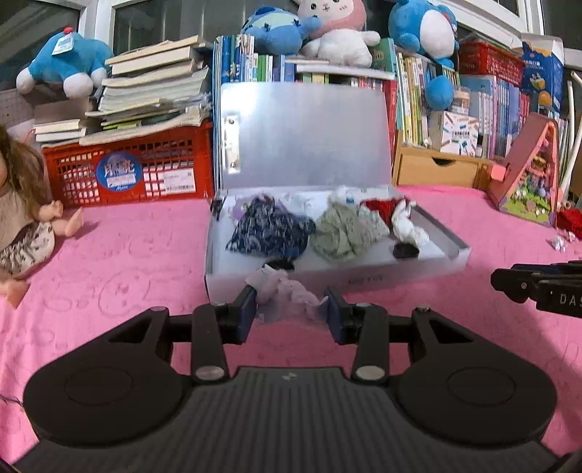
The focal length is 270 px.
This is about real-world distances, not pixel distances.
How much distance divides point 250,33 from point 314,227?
395 millimetres

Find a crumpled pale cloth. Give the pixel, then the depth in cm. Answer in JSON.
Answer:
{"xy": [282, 293], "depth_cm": 13.6}

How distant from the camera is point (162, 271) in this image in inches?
11.08

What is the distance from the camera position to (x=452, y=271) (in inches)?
11.06

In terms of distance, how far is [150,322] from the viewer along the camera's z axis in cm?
8.1

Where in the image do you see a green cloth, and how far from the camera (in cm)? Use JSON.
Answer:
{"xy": [346, 233], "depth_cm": 29.3}

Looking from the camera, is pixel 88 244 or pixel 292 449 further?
pixel 88 244

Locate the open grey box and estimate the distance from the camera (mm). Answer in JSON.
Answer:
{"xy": [364, 280], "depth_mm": 253}

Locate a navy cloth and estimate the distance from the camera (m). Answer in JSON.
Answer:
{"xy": [269, 229], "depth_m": 0.298}

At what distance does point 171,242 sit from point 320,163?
0.284 m

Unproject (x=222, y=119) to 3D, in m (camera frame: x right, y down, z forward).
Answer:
(-0.113, -0.182, 0.417)

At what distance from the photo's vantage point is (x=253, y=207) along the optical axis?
0.326m

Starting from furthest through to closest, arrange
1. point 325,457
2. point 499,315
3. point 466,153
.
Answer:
point 466,153, point 499,315, point 325,457

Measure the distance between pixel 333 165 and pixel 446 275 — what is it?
282mm

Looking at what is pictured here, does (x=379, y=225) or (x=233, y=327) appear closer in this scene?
(x=233, y=327)

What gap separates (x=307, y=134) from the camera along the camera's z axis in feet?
1.504

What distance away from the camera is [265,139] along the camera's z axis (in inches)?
17.42

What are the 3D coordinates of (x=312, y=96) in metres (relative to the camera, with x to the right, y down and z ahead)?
(0.039, -0.239, 0.447)

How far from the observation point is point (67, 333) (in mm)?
180

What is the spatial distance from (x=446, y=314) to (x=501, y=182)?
0.465 m

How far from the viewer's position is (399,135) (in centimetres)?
50.5
